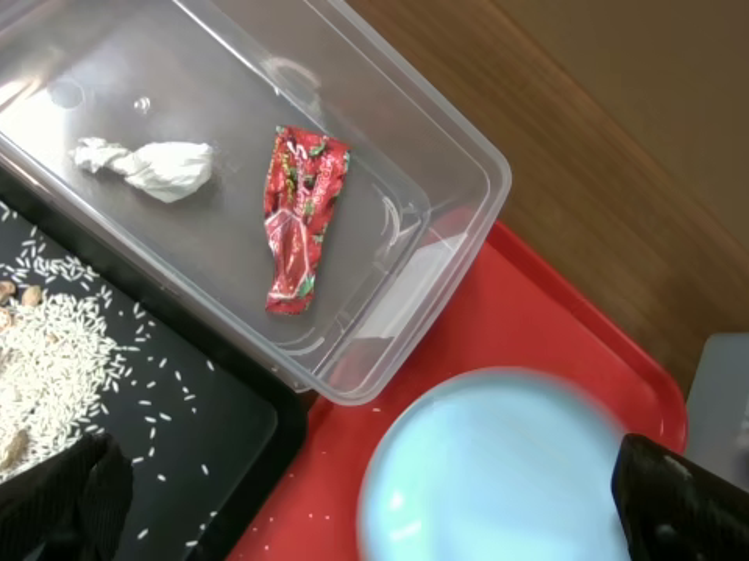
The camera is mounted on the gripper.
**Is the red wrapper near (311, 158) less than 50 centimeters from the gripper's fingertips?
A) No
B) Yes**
B

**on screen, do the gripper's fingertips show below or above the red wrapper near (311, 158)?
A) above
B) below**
B

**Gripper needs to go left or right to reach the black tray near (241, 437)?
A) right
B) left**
B

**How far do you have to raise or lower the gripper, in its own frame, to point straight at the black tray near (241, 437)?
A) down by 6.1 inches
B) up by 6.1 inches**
A

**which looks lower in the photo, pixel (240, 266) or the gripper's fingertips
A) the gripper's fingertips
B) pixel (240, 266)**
A

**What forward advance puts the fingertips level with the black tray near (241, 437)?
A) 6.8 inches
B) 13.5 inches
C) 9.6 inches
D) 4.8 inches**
A

